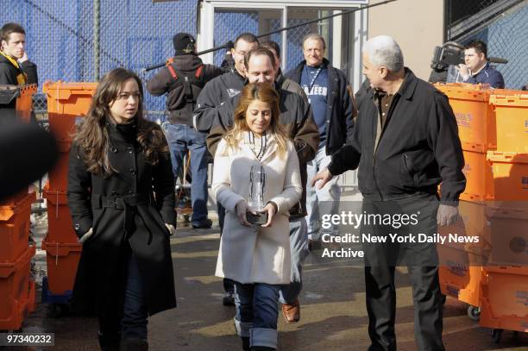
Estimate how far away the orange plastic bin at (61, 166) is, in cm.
682.8
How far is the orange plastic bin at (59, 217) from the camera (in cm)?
689.5
